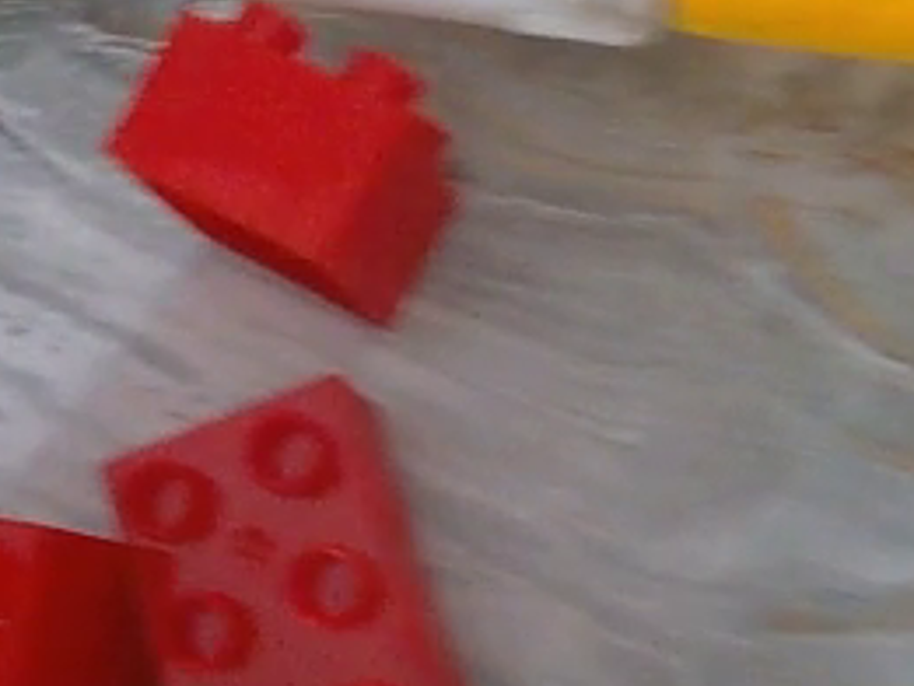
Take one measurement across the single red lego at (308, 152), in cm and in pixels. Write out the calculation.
Physical span ≈ 4.1 cm
Edges: (150, 66), (445, 227)
Span in pixels = sqrt((445 - 150)^2 + (227 - 66)^2) = 336 px
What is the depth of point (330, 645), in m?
0.153
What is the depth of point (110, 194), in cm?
19.3
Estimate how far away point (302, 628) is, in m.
0.154
